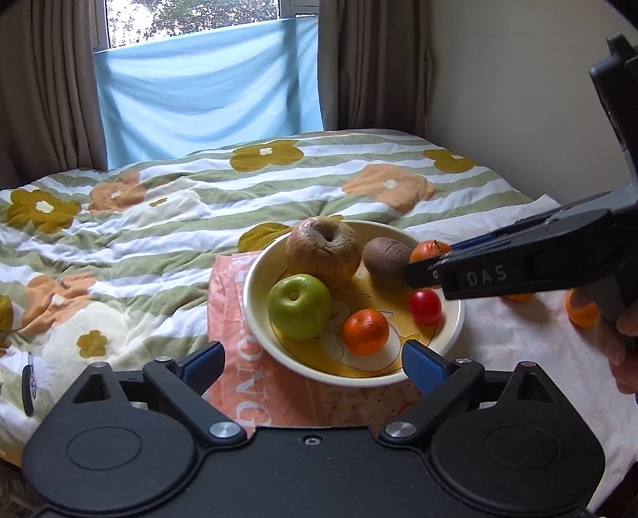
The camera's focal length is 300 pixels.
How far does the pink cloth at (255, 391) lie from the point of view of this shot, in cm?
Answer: It's 22.0 cm away.
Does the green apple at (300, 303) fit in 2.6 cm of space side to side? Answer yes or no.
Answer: No.
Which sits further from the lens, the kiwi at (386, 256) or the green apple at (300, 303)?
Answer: The kiwi is the farther one.
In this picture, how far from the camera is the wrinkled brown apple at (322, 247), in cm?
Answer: 25.3 cm from the camera.
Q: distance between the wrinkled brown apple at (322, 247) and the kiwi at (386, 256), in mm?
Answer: The distance is about 68 mm.
